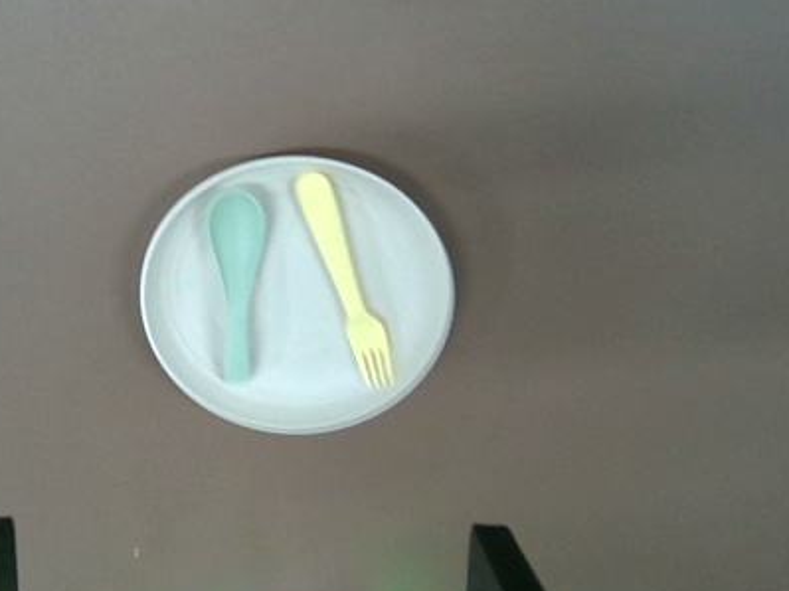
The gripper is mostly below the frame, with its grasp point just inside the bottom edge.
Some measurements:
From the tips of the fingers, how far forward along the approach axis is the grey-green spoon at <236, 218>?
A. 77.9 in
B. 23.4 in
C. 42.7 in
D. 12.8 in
D. 12.8 in

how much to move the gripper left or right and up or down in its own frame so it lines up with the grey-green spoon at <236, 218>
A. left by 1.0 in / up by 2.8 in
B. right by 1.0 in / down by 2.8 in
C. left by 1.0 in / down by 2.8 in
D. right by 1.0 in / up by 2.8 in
A. left by 1.0 in / up by 2.8 in

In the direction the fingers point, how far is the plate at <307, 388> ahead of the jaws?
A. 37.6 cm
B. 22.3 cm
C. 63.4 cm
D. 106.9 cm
A. 37.6 cm

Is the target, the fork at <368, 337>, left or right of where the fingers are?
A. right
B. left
A. right

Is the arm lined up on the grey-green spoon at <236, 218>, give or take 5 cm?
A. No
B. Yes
A. No

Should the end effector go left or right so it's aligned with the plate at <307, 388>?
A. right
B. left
A. right

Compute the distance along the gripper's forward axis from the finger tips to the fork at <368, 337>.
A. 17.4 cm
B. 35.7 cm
B. 35.7 cm

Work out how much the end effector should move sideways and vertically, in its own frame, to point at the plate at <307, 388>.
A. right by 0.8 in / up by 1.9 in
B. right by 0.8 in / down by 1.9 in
B. right by 0.8 in / down by 1.9 in

